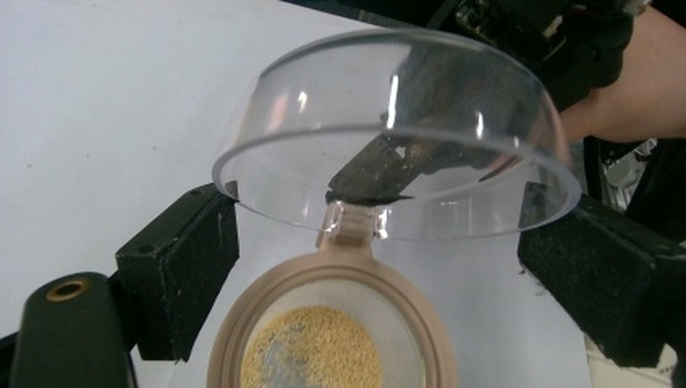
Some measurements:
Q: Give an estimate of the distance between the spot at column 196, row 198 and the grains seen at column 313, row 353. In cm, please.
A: around 14.5 cm
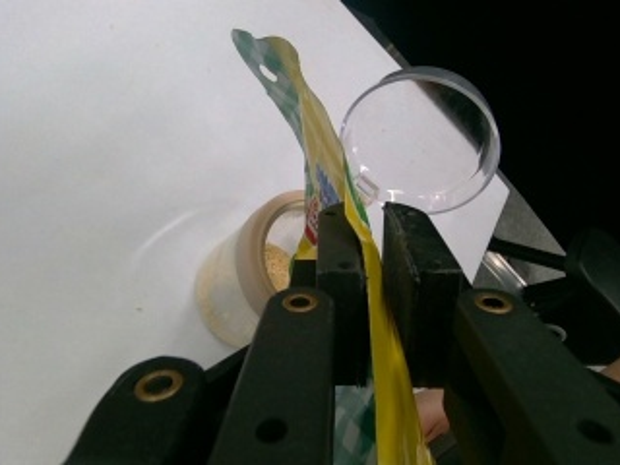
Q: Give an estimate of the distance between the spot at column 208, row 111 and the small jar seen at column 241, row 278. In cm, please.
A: around 17.2 cm
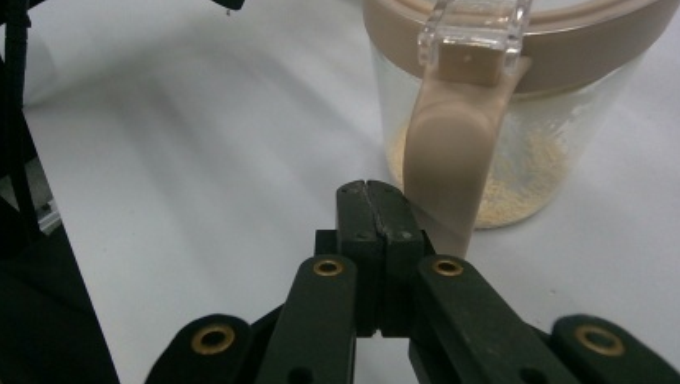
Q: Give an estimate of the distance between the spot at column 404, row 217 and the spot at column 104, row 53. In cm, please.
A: around 31.1 cm
